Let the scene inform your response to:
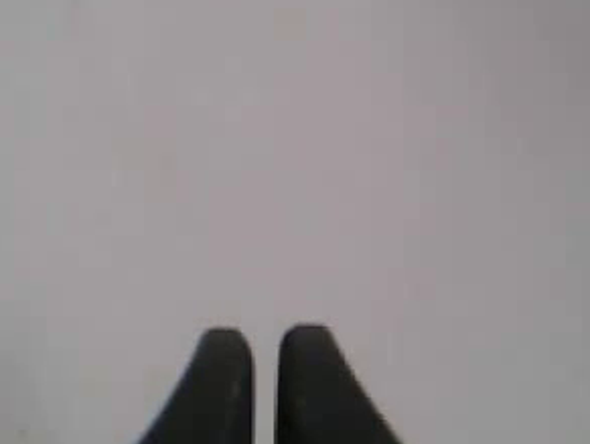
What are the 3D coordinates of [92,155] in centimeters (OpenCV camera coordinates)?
(-17.1, -5.6, 83.7)

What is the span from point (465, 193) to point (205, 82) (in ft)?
0.732

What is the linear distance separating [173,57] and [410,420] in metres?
0.333

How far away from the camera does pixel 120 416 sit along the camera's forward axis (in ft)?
2.844

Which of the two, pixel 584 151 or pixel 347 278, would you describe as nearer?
pixel 584 151

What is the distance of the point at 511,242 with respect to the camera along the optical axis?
0.707 m

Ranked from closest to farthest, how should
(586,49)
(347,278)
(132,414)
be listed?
(586,49), (347,278), (132,414)

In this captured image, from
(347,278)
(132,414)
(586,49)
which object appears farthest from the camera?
(132,414)

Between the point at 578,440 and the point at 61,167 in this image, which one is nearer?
the point at 578,440

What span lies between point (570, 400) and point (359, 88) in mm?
262

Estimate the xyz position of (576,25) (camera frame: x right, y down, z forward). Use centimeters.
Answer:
(18.8, -13.1, 66.4)

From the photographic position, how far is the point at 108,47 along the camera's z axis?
0.812 meters

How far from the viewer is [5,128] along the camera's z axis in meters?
0.866

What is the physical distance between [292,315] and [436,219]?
0.461 ft

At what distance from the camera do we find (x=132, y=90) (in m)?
0.811

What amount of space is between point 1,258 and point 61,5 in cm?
23.4

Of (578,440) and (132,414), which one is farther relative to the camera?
(132,414)

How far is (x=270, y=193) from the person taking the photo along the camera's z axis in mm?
780

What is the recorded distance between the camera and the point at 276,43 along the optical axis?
0.756 metres

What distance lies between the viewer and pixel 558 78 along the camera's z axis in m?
0.676

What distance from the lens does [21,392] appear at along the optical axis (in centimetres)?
90.6

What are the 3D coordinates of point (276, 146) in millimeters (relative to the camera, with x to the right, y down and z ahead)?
(-14, -58, 771)

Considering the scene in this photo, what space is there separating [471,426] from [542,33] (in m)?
0.283
